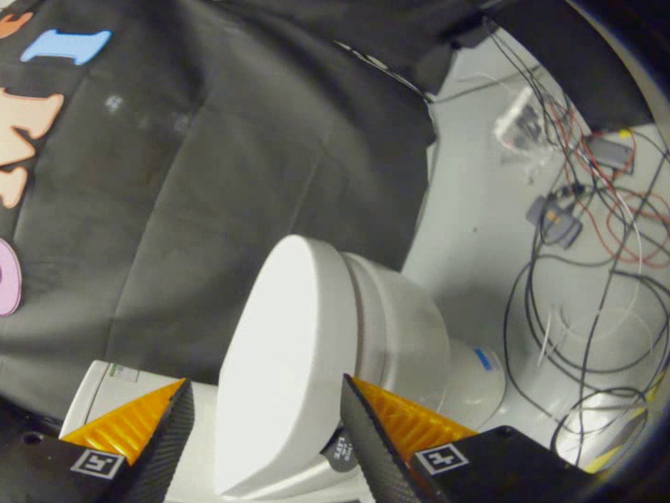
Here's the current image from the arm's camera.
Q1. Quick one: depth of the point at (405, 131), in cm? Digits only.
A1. 85.6

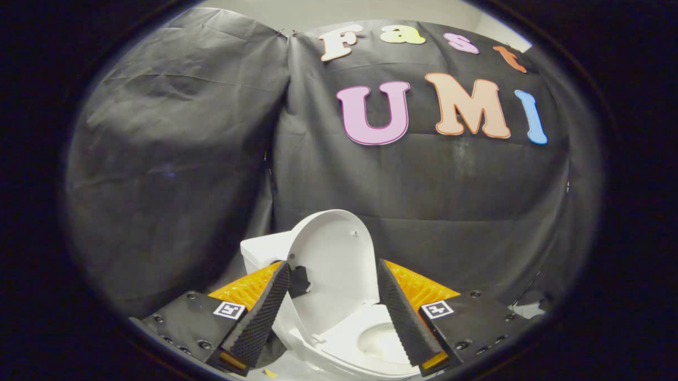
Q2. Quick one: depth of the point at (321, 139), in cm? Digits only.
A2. 76.3

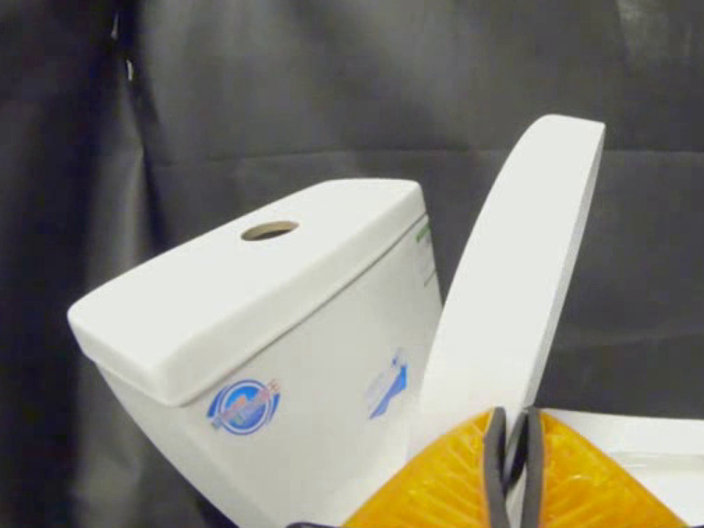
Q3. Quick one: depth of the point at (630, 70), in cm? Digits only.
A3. 48.3

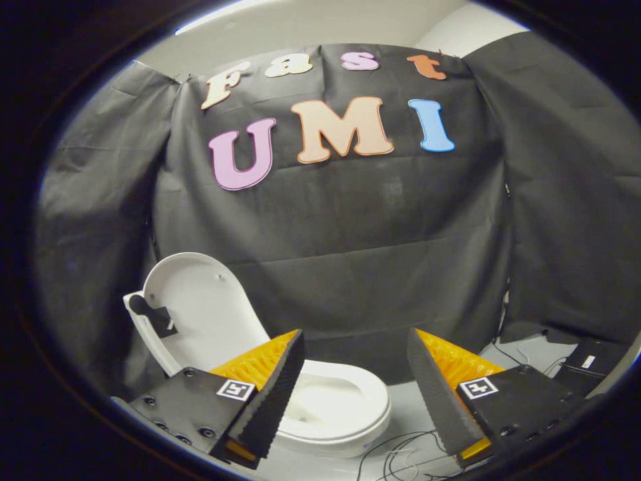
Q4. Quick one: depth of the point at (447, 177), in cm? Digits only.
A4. 71.3

